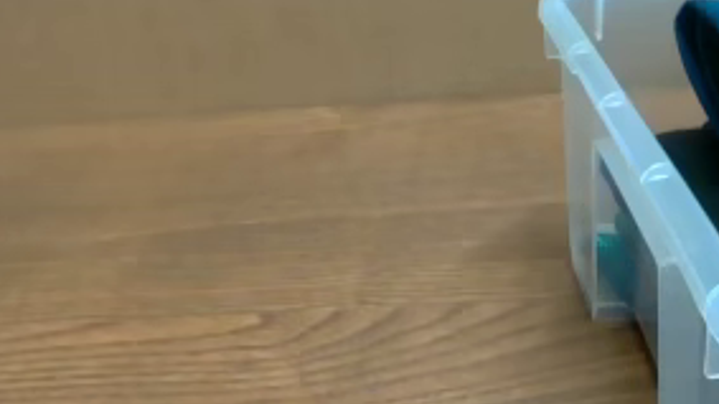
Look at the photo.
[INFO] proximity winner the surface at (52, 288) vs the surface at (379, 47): The surface at (52, 288).
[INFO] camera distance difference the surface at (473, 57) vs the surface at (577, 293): 21 cm.
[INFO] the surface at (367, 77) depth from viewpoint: 62 cm.
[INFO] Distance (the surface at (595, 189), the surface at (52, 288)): 29 cm.
